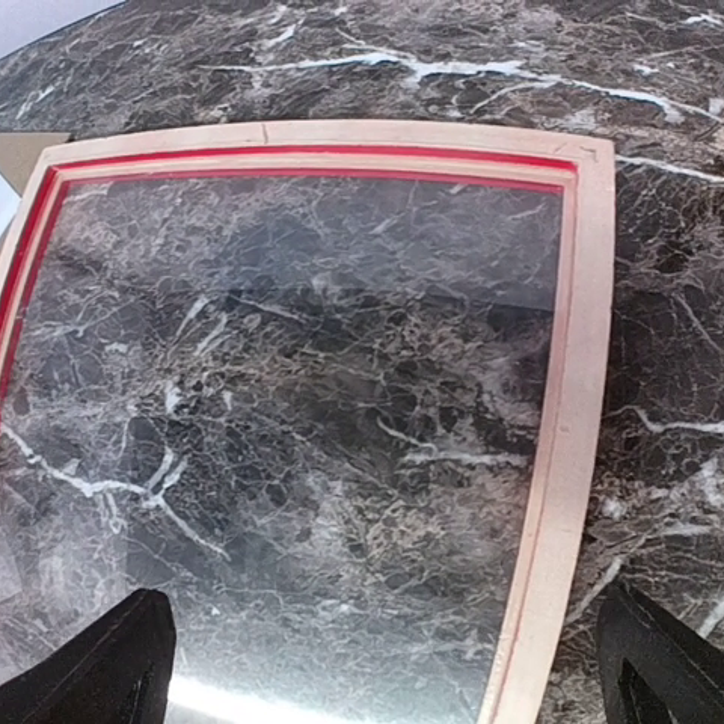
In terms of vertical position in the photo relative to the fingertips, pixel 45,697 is further down.
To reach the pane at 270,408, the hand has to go left.
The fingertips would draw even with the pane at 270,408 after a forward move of 0.125 m.
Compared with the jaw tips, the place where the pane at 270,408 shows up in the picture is higher.
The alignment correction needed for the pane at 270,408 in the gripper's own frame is 0.049 m left and 0.024 m down.
